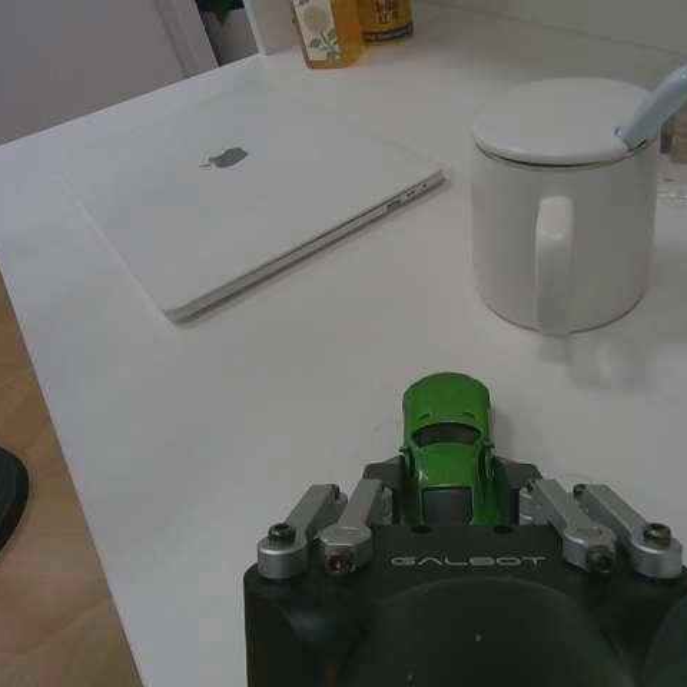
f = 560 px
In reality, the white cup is 82mm wide.
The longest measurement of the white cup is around 123mm.
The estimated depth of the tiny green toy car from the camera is 207mm.
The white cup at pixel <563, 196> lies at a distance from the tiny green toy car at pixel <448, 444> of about 110mm.
